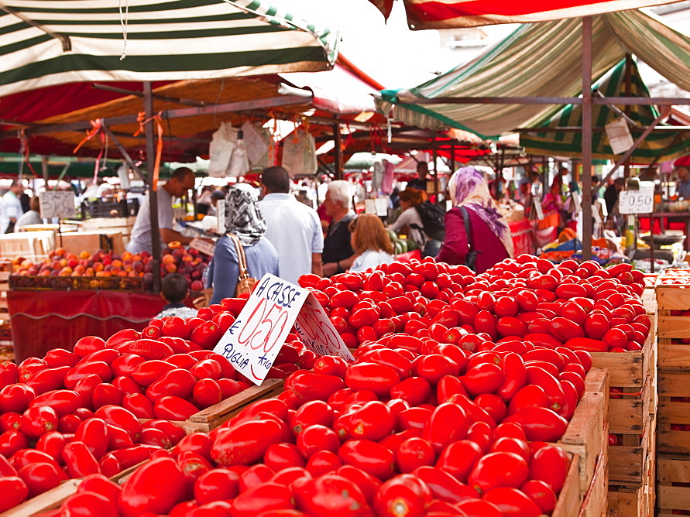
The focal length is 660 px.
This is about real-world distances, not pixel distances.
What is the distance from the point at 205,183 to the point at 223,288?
18506mm

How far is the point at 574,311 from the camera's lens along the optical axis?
2.47m

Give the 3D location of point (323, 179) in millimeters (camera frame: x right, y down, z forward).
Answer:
(-675, -2446, 20576)

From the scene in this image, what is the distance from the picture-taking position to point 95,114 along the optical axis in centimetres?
773

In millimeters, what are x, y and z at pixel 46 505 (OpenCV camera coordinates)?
(-574, 475, 1269)

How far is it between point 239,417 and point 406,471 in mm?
438

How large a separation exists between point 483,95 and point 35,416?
5679 mm

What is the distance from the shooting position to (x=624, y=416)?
2.24m

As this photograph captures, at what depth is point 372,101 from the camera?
6177mm

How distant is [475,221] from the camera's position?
17.0ft

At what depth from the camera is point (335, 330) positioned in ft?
7.26

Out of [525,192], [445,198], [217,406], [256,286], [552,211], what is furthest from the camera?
[525,192]

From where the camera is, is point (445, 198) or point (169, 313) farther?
point (445, 198)

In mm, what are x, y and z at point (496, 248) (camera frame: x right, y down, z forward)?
(1193, -83, 5226)

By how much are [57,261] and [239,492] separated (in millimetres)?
6002

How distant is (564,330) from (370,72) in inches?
209

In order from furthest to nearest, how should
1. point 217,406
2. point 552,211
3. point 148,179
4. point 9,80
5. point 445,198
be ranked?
1. point 552,211
2. point 445,198
3. point 148,179
4. point 9,80
5. point 217,406

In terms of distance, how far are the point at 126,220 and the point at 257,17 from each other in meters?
6.02

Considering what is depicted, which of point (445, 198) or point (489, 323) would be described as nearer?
point (489, 323)

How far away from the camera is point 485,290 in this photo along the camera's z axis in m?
2.96

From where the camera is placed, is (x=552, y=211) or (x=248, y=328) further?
(x=552, y=211)

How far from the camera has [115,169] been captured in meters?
16.9

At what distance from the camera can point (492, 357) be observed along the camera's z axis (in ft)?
5.69
